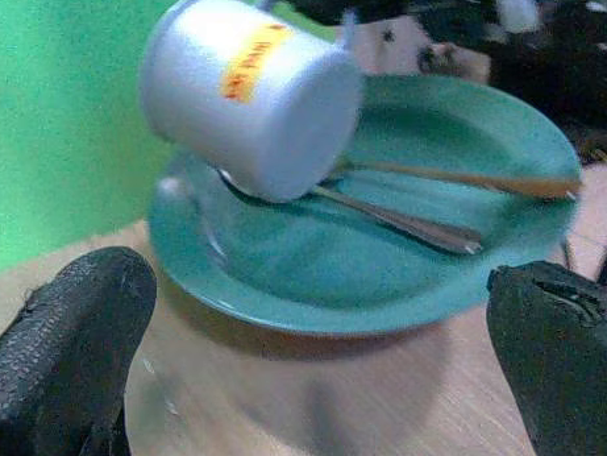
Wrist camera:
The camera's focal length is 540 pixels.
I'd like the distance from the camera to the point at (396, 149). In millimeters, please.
Roughly 328mm.
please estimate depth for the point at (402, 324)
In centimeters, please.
Roughly 21.2cm.
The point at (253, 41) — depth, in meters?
Roughly 0.227m.
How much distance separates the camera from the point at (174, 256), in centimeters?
Roughly 26.0cm.
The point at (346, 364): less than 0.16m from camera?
No.
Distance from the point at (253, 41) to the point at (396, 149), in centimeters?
Roughly 13.1cm.
